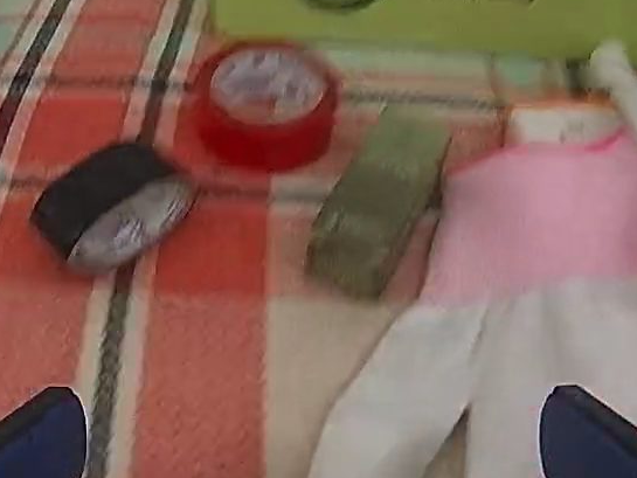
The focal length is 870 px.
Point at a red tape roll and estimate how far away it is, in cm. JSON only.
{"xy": [267, 99], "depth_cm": 27.6}
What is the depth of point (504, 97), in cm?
31.3
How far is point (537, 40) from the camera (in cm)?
32.5
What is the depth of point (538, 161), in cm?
24.9
